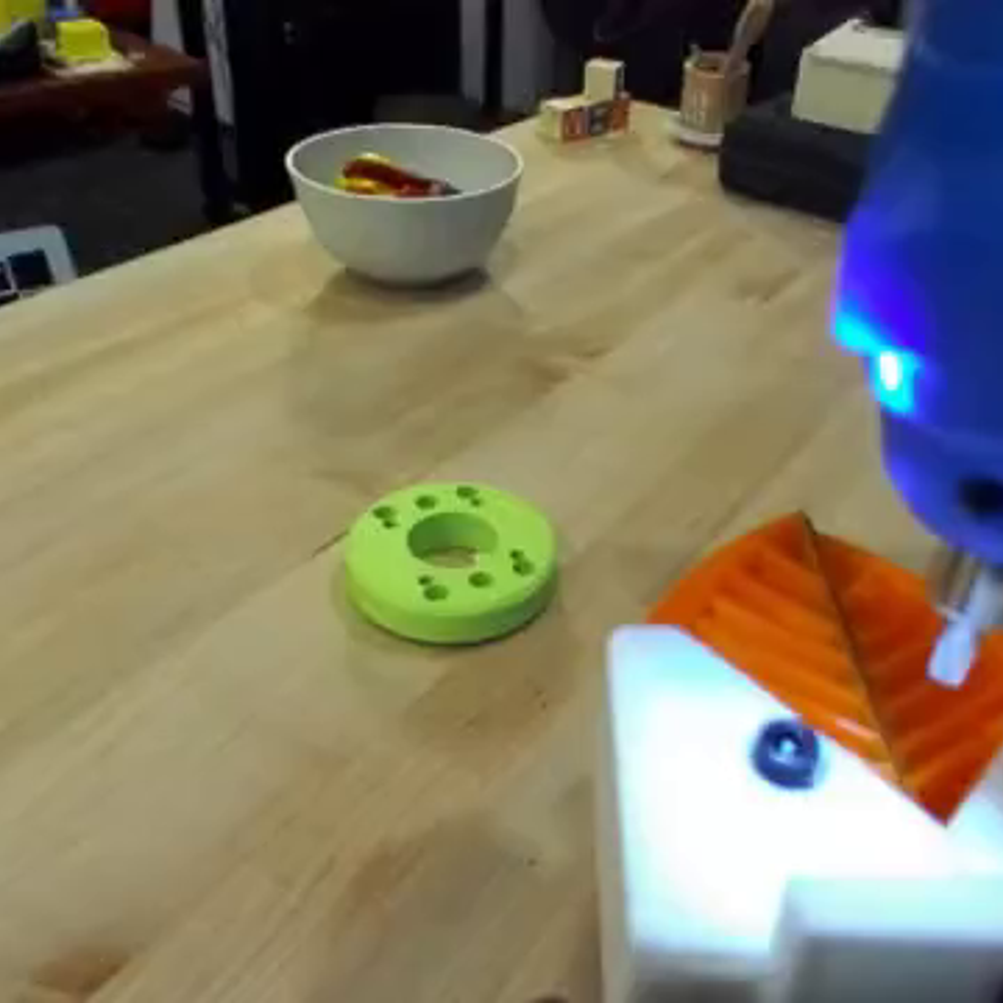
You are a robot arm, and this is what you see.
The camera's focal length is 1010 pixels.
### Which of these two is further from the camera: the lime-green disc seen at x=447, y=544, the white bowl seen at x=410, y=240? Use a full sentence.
Of the two, the lime-green disc seen at x=447, y=544 and the white bowl seen at x=410, y=240, the farther is the white bowl.

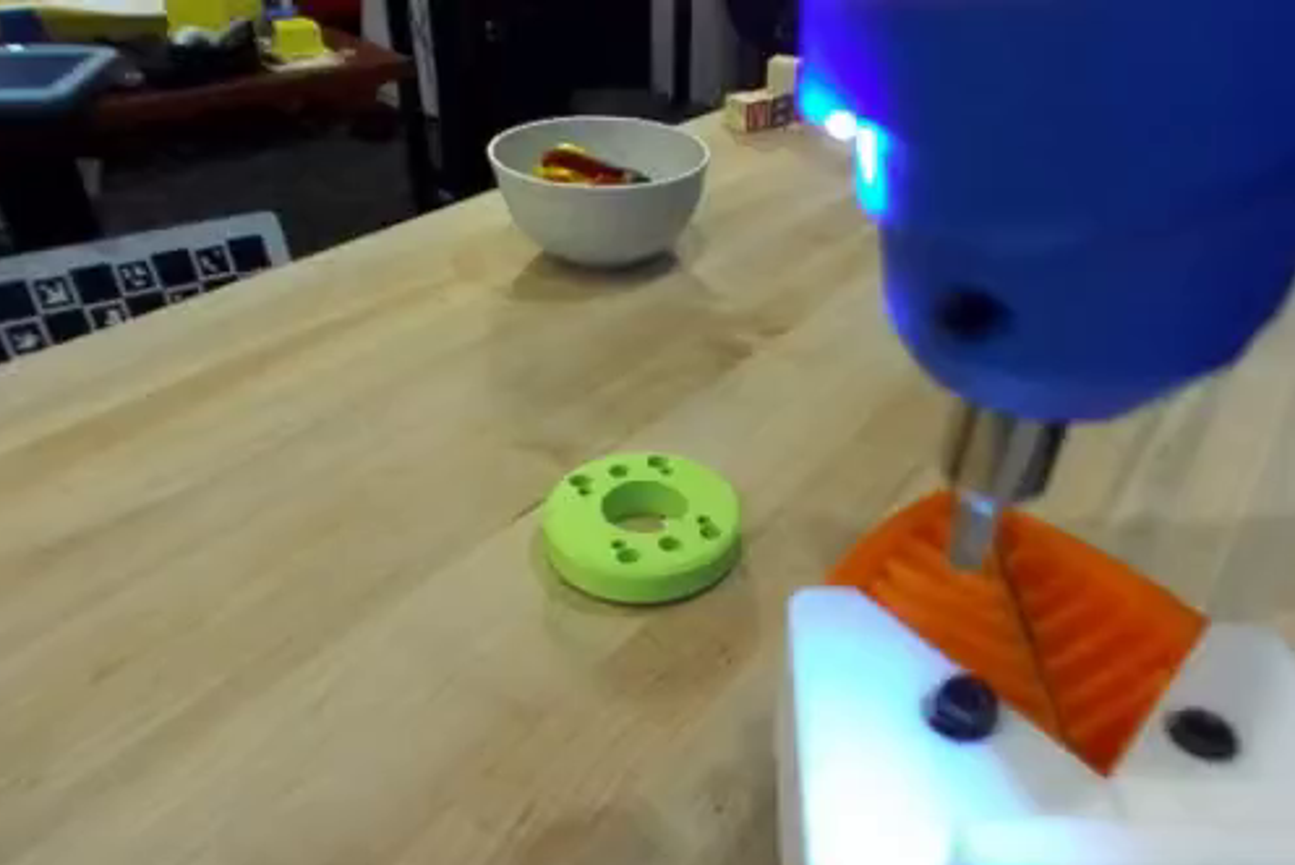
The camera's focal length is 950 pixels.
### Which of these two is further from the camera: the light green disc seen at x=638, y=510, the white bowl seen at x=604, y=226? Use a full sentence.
Of the two, the light green disc seen at x=638, y=510 and the white bowl seen at x=604, y=226, the farther is the white bowl.

